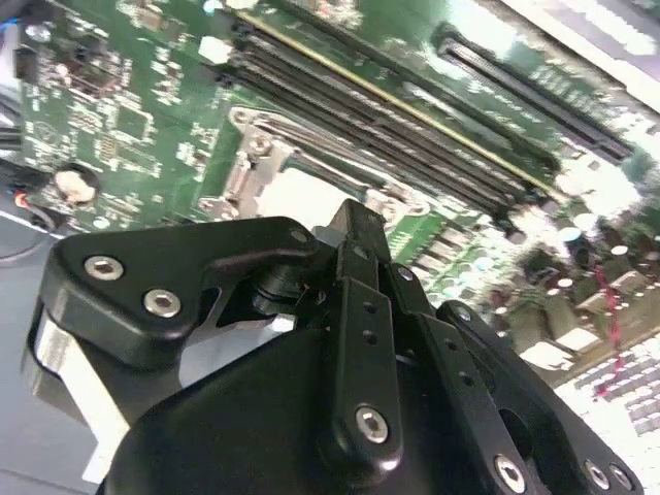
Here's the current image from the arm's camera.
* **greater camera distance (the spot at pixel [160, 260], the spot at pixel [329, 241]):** The spot at pixel [329, 241].
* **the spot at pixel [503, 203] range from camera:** 7.5 inches.
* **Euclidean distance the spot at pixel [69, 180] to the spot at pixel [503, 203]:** 8.6 inches.
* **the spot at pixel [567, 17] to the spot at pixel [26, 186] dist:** 9.5 inches.
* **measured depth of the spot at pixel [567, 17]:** 3.3 inches.
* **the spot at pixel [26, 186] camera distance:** 8.2 inches.
